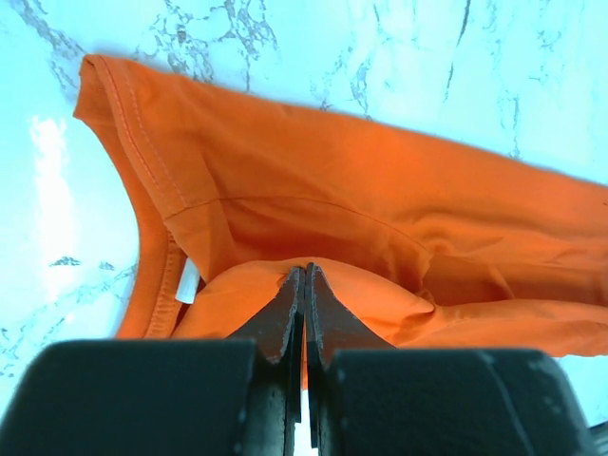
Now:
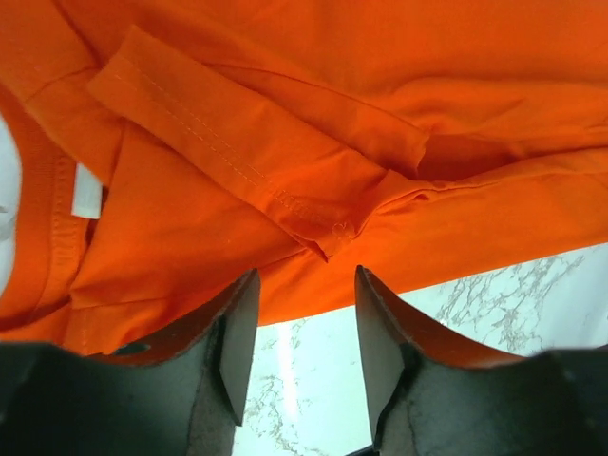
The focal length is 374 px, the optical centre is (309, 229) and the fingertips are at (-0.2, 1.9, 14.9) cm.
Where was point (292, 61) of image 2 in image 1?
[347, 196]
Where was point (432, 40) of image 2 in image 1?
[444, 187]
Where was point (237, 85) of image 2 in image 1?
[308, 212]
